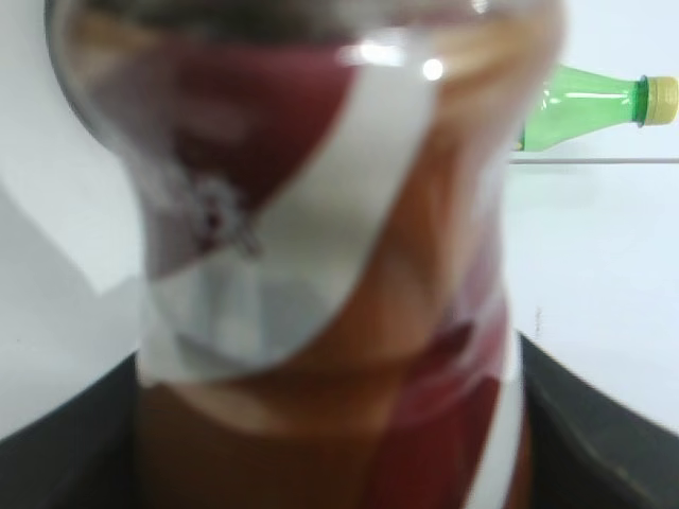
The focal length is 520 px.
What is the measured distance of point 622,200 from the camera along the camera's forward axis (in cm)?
25.4

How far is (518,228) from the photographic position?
0.26 m

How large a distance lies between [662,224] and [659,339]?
0.181ft

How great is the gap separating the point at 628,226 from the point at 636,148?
3.8 cm

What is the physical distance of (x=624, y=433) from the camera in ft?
0.22

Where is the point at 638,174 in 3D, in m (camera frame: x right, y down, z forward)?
(0.144, -0.029, 0.254)

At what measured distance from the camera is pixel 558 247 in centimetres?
25.5

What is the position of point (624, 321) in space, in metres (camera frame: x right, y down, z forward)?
(0.134, 0.041, 0.250)

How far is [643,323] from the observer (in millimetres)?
248

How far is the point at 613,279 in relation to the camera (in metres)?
0.25

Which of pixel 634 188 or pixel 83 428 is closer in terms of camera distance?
pixel 83 428

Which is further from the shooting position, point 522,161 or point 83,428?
point 522,161

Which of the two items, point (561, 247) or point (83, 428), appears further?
point (561, 247)

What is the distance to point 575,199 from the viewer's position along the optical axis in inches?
10.02

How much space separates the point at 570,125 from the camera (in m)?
0.21

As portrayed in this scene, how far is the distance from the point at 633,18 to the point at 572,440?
0.26 metres

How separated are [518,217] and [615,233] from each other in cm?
4.6

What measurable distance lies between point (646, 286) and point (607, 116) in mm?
95

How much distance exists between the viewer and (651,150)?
25.4cm

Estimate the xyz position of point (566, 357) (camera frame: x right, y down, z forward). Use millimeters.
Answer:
(108, 59, 253)
